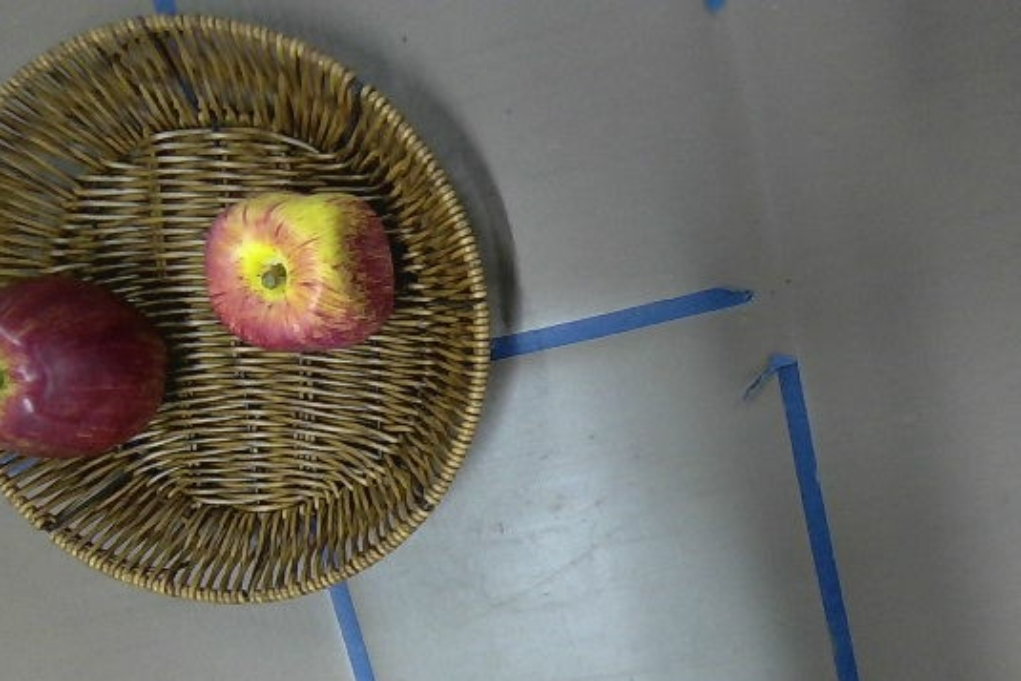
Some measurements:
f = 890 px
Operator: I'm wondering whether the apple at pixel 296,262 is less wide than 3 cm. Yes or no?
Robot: No
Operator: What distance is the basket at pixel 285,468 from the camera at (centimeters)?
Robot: It's 42.6 cm away.
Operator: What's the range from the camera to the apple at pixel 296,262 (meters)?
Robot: Approximately 0.339 m.
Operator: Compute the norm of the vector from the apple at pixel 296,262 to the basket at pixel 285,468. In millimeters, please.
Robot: Estimated: 124 mm.
